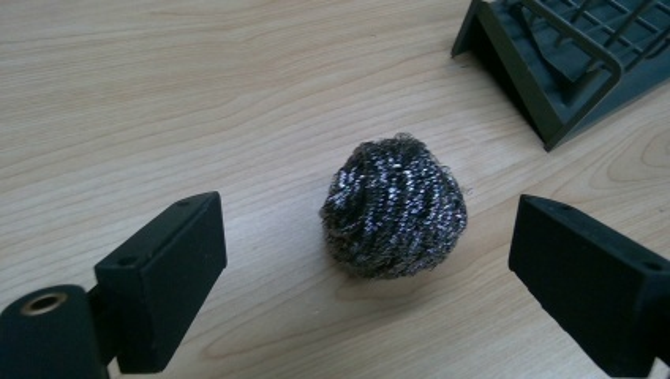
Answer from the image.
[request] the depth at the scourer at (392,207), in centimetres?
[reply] 12.3cm.
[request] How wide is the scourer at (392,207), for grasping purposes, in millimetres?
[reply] 56mm.
